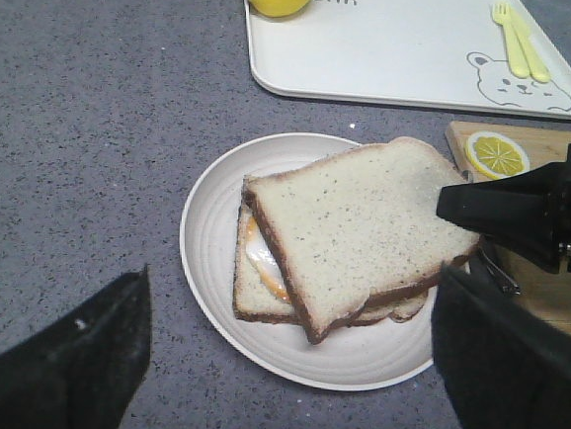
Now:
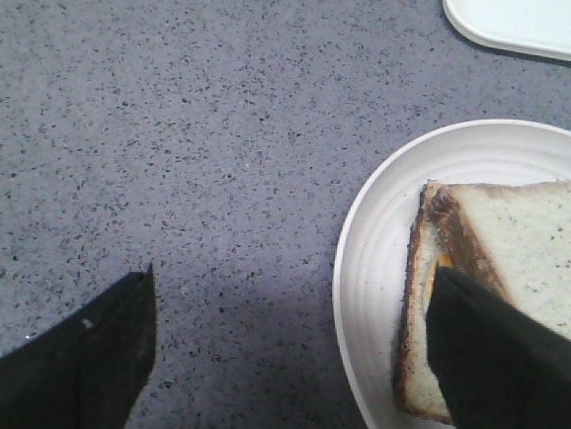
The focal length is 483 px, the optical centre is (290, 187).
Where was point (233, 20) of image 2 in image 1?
[96, 91]
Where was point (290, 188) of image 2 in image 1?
[149, 196]
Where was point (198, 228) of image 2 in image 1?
[78, 230]
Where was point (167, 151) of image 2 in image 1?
[49, 182]
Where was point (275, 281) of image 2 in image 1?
[142, 257]
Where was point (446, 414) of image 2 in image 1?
[269, 314]
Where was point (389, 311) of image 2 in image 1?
[227, 262]
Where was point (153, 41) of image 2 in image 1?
[32, 109]
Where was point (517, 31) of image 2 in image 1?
[304, 85]
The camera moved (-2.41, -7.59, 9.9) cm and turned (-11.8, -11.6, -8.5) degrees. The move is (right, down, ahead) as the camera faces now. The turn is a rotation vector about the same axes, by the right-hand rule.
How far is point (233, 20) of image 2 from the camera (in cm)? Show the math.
In image 1: (96, 91)
Lens distortion: small
With the camera's turn undone = (96, 91) rotated by (11.8, 11.6, 8.5) degrees = (217, -31)
Disparity in y = -31 - 20 = -51 px
Pixels from centre = -31 - 187 = -218 px
Depth = (focal length · move down - pixels from centre · move ahead) / disparity = (483 · (-7.59) - (-218) · 9.9) / (-51) = (-3665.97 - (-2158.2)) / (-51) = -1507.77 / (-51) = 29.6 cm
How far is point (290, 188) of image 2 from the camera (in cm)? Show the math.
In image 1: (149, 196)
Lens distortion: small
With the camera's turn undone = (149, 196) rotated by (11.8, 11.6, 8.5) degrees = (256, 83)
Disparity in y = 83 - 188 = -105 px
Pixels from centre = 83 - 187 = -104 px
Depth = (focal length · move down - pixels from centre · move ahead) / disparity = (483 · (-7.59) - (-104) · 9.9) / (-105) = (-3665.97 - (-1029.6)) / (-105) = -2636.37 / (-105) = 25.1 cm
